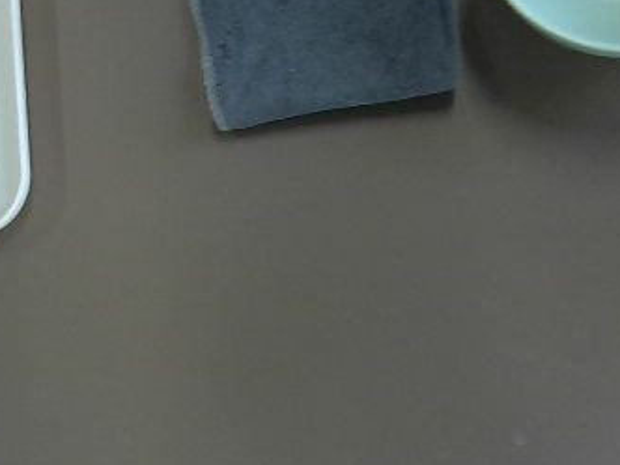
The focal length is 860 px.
What's the camera depth reading for the surface at (195, 161)?
0.459 m, roughly.
What distance is the surface at (47, 404) from the camera at?
Maybe 0.462 m.
Camera-to-surface at (589, 357) range?
About 0.411 m.
From where this photo was taken, how far away is the surface at (428, 462)?
It's 0.420 m away.
How far does the camera sit from the surface at (301, 213)?
0.445 m, roughly.
Say how far the surface at (77, 254) is from the surface at (581, 422).
That's roughly 0.272 m.
Report the point-to-point distance between the surface at (47, 404) and the surface at (195, 161).
I get 0.156 m.
